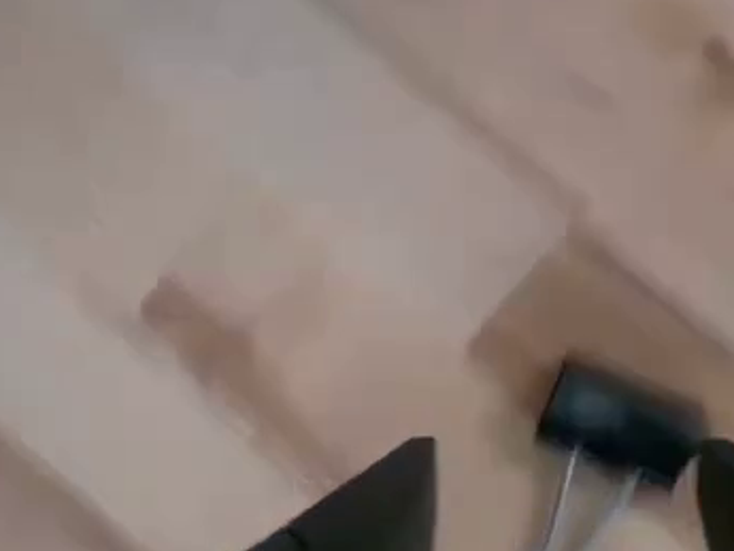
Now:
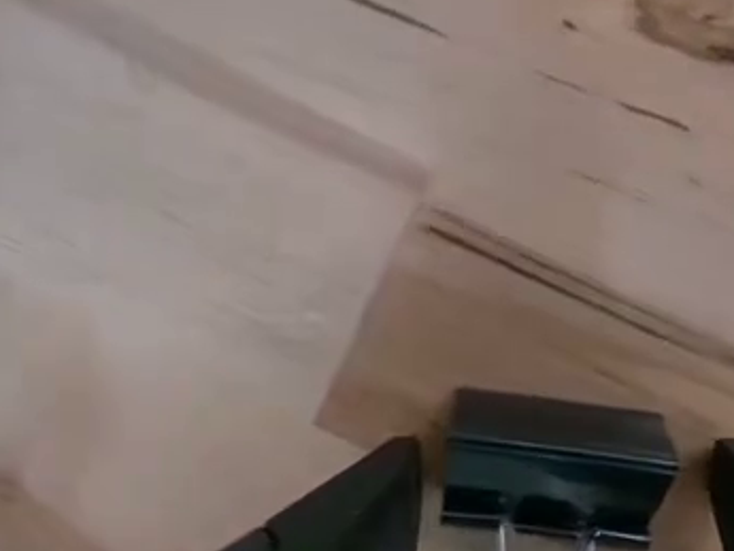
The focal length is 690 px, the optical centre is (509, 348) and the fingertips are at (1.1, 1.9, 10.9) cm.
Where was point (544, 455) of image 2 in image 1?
[612, 414]
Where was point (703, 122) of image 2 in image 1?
out of view
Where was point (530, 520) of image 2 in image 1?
[594, 454]
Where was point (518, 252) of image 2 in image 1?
[633, 268]
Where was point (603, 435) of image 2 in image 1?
[656, 410]
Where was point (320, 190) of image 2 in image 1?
[509, 198]
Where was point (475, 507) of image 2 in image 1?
[558, 437]
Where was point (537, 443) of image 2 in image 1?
[610, 405]
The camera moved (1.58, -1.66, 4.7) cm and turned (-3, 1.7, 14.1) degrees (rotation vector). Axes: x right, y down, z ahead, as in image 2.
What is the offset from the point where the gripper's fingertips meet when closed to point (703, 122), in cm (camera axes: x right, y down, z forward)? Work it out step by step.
Match in image 1: out of view, so can't triangulate
Depth by eye ≈ 10.4 cm
Right of the camera = (x − centre x) × depth / focal length = (703 − 509) × 10.4 / 690 = 2.9 cm
Down from the camera = (y − centre y) × depth / focal length = (122 − 348) × 10.4 / 690 = -3.4 cm
Offset = (right, down, depth) − fingertips = (2.9, -3.4, 10.4) − (1.1, 1.9, 10.9) = (1.8, -5.3, -0.5) cm
If I closed now, would that point be between the fingertips? no
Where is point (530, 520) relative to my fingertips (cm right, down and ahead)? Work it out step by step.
Match in image 1: (594, 454)
Lens distortion: small
With the camera's turn undone = (594, 454) rotated by (3, -1.7, -14.1) degrees = (592, 396)
Parallax in y = 396 − 520 = -124 px
Pixels from centre = 396 − 348 = 48 px
Depth = (focal length × move down − pixels from centre × move ahead) / parallax = (690 × (-1.66) − 48 × 4.7) / (-124) = (-1145.4 − 225.6) / (-124) = -1371 / (-124) = 11.1 cm
Right of the camera = (x − centre x) × depth / focal length = (530 − 509) × 11.1 / 690 = 0.3 cm
Down from the camera = (y − centre y) × depth / focal length = (520 − 348) × 11.1 / 690 = 2.8 cm
Offset = (right, down, depth) − fingertips = (0.3, 2.8, 11.1) − (1.1, 1.9, 10.9) = (-0.8, 0.9, 0.2) cm
If I closed now, would that point be between the fingertips? yes
